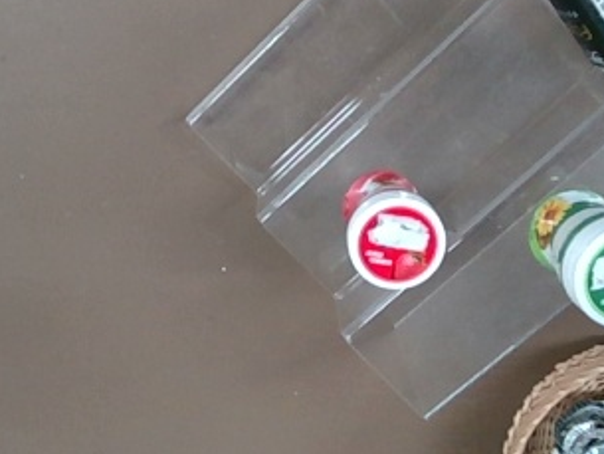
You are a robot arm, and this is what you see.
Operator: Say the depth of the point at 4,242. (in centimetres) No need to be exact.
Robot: 60 centimetres
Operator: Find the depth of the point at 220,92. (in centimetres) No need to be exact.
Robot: 56 centimetres
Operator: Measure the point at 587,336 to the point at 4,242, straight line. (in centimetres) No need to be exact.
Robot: 46 centimetres
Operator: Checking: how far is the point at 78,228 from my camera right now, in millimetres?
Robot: 598 millimetres
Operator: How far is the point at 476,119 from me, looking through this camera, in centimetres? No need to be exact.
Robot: 58 centimetres
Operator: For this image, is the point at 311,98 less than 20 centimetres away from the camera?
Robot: No
